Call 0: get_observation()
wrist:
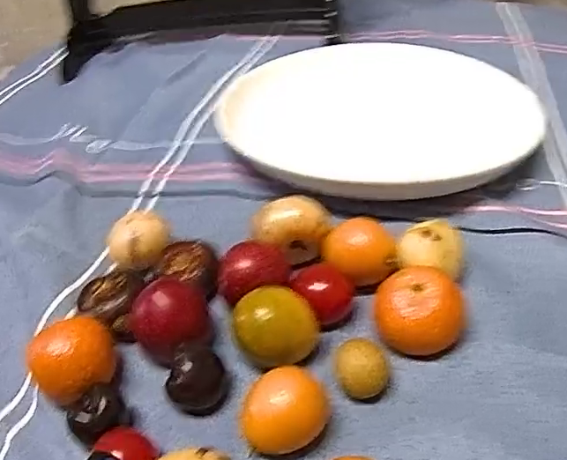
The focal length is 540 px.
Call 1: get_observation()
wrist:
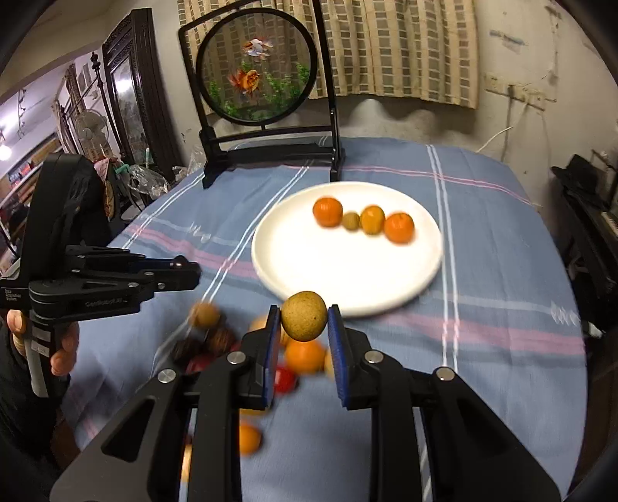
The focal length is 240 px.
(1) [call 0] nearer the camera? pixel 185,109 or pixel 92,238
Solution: Pixel 92,238
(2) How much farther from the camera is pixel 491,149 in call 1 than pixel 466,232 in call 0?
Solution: 44.6 centimeters
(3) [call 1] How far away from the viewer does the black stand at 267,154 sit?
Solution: Around 54.9 centimeters
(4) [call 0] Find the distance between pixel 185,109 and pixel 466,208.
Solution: Around 28.5 centimeters
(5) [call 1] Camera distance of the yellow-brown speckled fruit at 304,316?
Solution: Around 11.2 centimeters
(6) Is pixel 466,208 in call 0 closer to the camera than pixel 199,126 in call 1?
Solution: Yes
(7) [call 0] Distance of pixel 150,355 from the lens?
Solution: Around 26.0 centimeters
